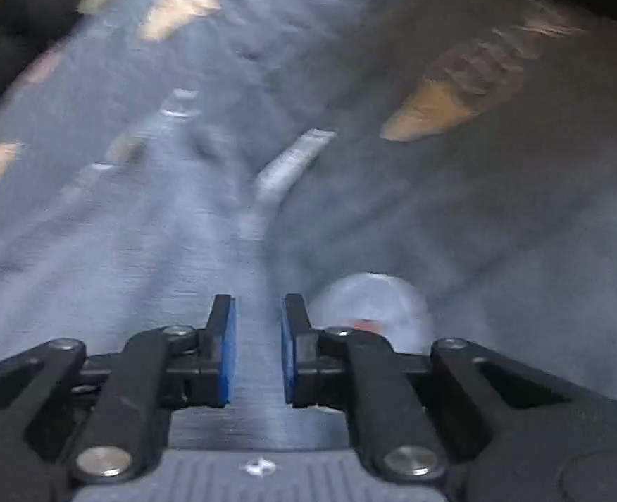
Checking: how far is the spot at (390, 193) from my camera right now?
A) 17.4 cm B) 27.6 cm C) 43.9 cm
B)
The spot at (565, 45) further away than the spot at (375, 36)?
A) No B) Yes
A)
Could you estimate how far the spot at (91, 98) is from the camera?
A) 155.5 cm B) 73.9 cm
B)
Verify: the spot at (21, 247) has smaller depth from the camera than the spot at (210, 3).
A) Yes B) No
A)
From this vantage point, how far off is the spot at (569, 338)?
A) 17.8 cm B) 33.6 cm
A)
